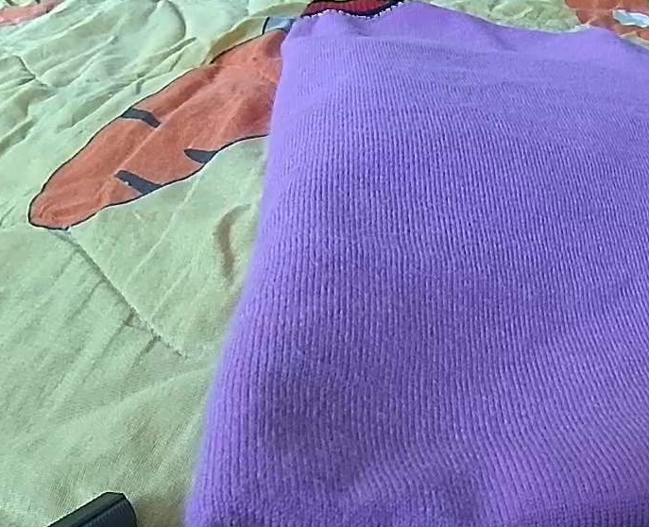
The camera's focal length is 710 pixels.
Query: Guess how far point column 222, row 525 is from the lens.
A: 21.1 centimetres
B: 10.6 centimetres
Result: B
Query: depth from camera for point column 298, row 408
A: 6.2 centimetres
B: 3.2 centimetres
C: 23.4 centimetres
D: 12.1 centimetres
Result: D
Query: Checking: how far is point column 191, row 110 from my camera right now?
A: 18.3 centimetres
B: 11.2 centimetres
C: 48.9 centimetres
D: 29.9 centimetres
Result: D
Query: From the camera, how far is point column 174, row 246?
A: 73.0 centimetres
B: 12.2 centimetres
C: 40.2 centimetres
D: 22.2 centimetres
Result: D
Query: Is point column 62, row 509 nearer to the point the photo was taken from than point column 140, row 72?
A: No
B: Yes
Result: B
